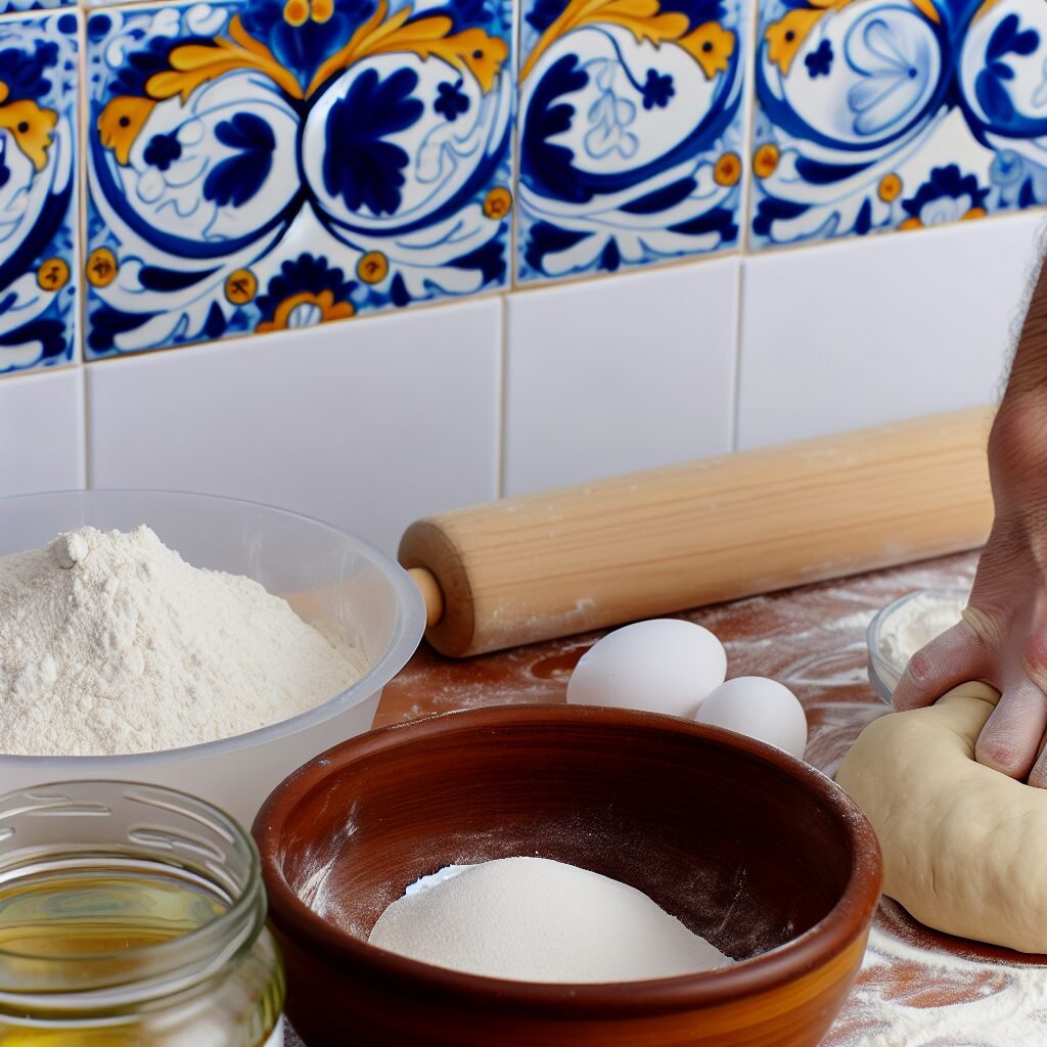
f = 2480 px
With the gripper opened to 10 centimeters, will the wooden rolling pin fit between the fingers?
Yes.
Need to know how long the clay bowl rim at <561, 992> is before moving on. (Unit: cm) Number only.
17.5
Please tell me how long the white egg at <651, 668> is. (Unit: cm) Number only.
6.0
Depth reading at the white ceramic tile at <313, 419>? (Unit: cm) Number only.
107.6
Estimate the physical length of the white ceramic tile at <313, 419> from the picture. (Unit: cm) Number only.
17.7
